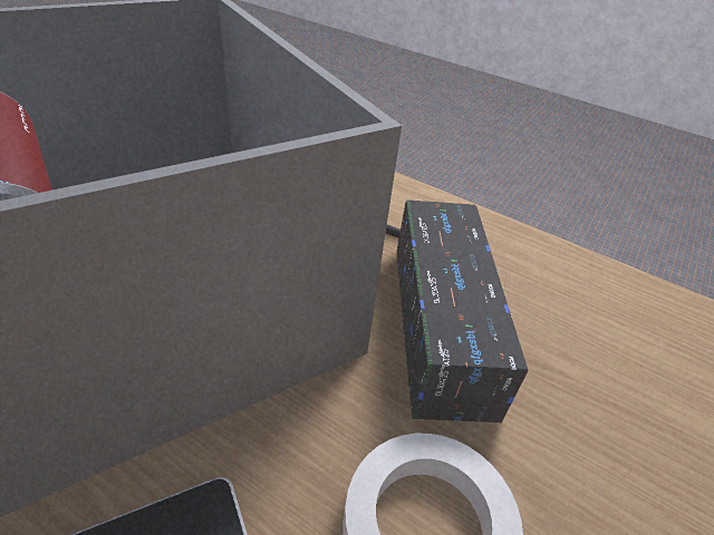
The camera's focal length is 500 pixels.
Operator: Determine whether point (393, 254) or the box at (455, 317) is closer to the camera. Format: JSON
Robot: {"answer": "box at (455, 317)"}
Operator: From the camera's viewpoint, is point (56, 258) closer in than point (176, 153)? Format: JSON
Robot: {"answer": true}
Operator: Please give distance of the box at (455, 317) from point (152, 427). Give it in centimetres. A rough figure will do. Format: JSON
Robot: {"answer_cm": 24}
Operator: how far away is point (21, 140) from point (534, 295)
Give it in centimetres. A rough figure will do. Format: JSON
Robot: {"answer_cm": 47}
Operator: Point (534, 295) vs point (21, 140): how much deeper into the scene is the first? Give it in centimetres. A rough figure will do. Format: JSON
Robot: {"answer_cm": 20}
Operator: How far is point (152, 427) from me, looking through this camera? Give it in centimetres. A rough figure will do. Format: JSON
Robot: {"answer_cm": 35}
